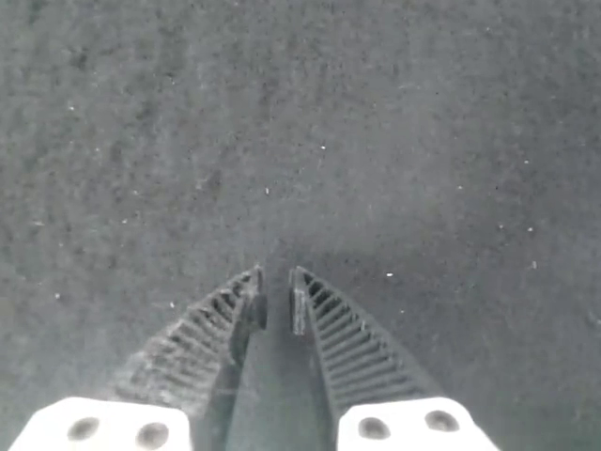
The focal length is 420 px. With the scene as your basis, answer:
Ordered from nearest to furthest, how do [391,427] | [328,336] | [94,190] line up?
[391,427]
[328,336]
[94,190]

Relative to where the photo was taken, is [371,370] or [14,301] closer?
[371,370]

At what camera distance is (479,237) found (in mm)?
145

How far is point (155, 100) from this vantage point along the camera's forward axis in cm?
14.7

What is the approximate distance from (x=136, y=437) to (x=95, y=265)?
0.083 meters

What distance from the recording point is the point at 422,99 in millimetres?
149

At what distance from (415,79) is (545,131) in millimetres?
51

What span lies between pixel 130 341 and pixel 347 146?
0.096 metres

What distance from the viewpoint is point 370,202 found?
145mm

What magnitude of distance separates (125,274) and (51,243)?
0.085 ft

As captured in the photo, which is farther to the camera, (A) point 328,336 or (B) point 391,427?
(A) point 328,336

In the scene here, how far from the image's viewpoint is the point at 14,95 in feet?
0.473

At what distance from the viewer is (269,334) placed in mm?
140

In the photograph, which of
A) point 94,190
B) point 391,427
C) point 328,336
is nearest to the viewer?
point 391,427

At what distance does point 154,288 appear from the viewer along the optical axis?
0.457 feet

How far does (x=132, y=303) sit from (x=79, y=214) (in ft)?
0.113

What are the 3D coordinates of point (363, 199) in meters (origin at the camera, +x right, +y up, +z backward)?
(0.019, 0.009, -0.145)

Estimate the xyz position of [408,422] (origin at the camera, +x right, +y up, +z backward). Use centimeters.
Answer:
(1.8, -3.5, -7.6)

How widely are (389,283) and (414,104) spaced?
62mm

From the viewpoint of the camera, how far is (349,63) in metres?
0.147

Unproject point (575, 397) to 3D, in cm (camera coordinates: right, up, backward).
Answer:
(9.4, -6.1, -15.0)

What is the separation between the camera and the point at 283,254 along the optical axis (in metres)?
0.142

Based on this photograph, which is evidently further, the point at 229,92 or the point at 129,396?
the point at 229,92
